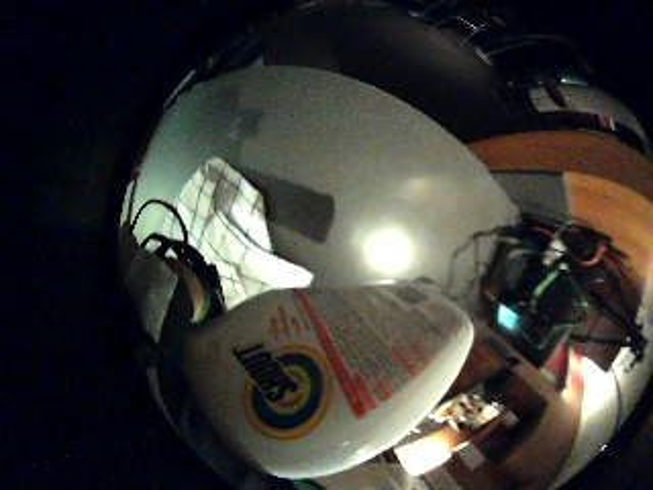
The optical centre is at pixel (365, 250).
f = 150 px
How far is the surface at (335, 213) from where the picture was taken?
=> 0.283 meters
How far is the surface at (290, 215) from where the picture was taken?
=> 0.258 meters
How far is the surface at (358, 127) from where the picture was taken?
=> 0.234 meters
How far is the surface at (241, 154) from where the picture was taken?
=> 0.187 meters
How far is the surface at (333, 211) from where the picture was taken?
=> 0.280 meters
How far is the surface at (392, 217) from where the picture was taken?
=> 0.323 meters
Distance of the surface at (407, 209) from camera < 0.15 meters? Answer yes or no.
=> No
How far apart are the surface at (335, 213) and the surface at (333, 211) in real space, point to point?
=> 0.006 meters
